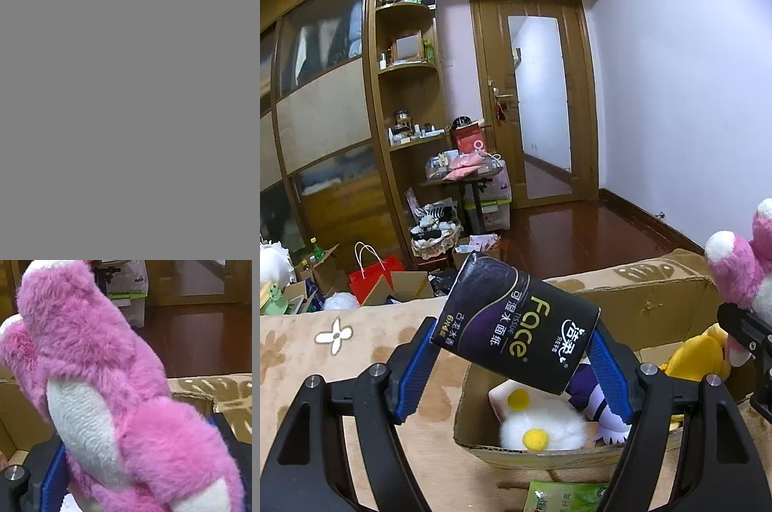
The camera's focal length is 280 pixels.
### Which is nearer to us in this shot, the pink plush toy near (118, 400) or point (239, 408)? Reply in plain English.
The pink plush toy near (118, 400) is closer to the camera.

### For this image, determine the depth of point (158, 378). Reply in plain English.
The depth is 3.1 inches.

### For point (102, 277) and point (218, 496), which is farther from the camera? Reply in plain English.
Point (102, 277) is further away.

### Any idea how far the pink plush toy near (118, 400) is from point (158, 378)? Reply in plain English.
My estimate is 0.6 inches.

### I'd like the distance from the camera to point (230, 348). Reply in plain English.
I'd estimate 56.8 inches.

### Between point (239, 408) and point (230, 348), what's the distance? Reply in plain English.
About 46.7 inches, straight-line.

